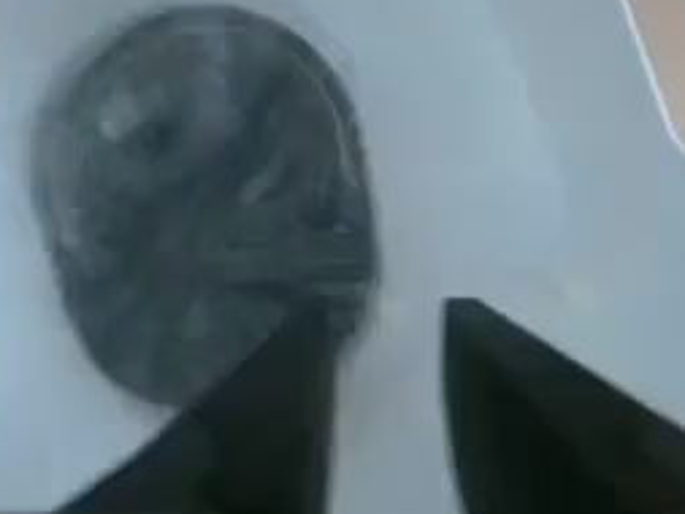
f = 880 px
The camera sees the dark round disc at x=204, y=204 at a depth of 212mm.
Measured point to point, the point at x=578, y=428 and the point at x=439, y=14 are 163mm apart.
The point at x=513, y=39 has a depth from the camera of 228mm.
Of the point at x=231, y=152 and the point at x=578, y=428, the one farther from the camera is the point at x=231, y=152.
